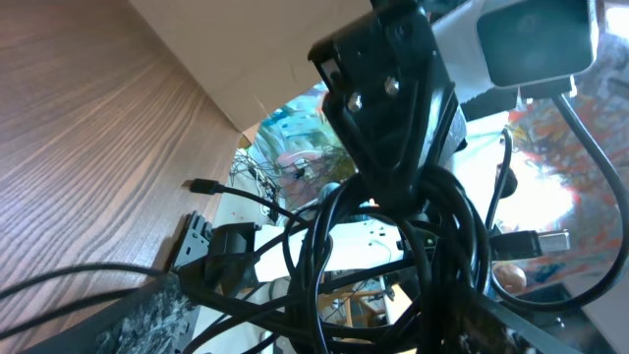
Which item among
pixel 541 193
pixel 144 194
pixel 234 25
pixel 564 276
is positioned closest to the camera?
pixel 144 194

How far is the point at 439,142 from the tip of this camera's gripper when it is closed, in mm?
96

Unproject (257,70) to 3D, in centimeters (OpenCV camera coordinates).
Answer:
(-15.2, -28.1, 83.0)

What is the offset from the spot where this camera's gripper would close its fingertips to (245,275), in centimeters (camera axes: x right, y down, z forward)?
(-8.9, 9.2, 31.4)

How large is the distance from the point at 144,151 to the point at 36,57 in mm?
195

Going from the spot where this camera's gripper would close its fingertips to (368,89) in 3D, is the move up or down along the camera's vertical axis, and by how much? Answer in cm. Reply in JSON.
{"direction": "up", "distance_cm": 8.2}

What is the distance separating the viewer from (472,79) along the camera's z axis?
0.180 meters

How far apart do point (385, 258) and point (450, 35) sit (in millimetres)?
302

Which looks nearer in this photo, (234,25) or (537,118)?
(234,25)

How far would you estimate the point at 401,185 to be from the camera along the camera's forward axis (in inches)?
5.16

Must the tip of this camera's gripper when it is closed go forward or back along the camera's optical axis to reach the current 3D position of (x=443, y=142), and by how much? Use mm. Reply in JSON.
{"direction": "forward", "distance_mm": 57}

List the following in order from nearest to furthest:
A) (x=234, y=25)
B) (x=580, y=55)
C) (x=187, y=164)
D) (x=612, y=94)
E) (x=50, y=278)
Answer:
(x=580, y=55) → (x=50, y=278) → (x=187, y=164) → (x=234, y=25) → (x=612, y=94)

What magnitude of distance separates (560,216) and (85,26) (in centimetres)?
348.1

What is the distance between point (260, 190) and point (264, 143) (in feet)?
1.350

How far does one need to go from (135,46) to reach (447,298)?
78.2 cm

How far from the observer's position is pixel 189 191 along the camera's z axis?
2.051ft

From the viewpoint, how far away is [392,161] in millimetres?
143

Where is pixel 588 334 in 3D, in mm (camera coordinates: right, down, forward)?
(2314, 1329, 2670)

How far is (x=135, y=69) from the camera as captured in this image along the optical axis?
63.9cm

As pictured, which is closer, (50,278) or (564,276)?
(50,278)

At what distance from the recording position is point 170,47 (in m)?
0.789

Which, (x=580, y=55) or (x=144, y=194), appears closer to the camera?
(x=580, y=55)

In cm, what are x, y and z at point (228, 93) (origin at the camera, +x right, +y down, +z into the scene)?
(-23.5, -22.8, 86.5)

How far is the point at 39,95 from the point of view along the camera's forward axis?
0.436m

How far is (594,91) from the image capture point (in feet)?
7.228

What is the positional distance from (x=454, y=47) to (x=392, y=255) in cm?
29.3

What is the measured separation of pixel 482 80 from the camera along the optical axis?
0.177m
